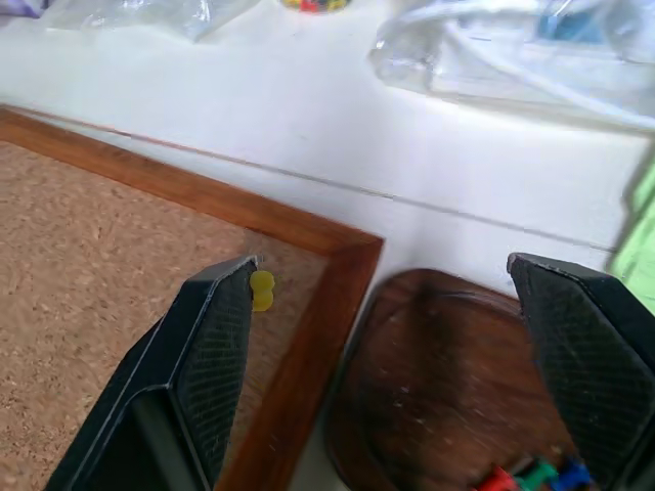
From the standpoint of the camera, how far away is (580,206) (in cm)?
19.1

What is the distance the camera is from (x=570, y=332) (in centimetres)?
7.5

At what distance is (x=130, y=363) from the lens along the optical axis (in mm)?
62

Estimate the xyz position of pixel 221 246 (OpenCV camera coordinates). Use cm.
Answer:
(-4.2, 0.0, 16.7)

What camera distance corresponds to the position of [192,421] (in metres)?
0.06

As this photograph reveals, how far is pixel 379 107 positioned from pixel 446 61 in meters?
0.05

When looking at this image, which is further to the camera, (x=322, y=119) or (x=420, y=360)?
(x=322, y=119)

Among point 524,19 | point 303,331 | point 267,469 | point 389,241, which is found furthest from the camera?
point 524,19

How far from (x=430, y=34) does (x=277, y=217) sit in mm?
147

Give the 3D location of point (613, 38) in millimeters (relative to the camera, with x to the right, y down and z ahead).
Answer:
(154, -110, 212)

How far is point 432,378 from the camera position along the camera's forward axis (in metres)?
0.13

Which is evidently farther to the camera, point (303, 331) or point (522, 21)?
point (522, 21)

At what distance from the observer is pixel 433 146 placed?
0.694ft

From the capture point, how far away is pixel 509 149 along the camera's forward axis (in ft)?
0.69

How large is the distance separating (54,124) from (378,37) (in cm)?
19.3

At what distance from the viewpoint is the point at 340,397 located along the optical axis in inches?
5.18

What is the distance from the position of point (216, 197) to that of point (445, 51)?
0.523ft

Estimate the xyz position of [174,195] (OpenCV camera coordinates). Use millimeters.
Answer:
(-67, -22, 181)

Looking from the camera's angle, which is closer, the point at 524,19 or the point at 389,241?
the point at 389,241

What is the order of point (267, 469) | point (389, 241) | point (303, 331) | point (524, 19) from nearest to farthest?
point (267, 469), point (303, 331), point (389, 241), point (524, 19)

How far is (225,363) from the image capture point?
7.7 cm

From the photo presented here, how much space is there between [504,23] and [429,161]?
0.09 meters

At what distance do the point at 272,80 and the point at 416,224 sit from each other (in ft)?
0.42
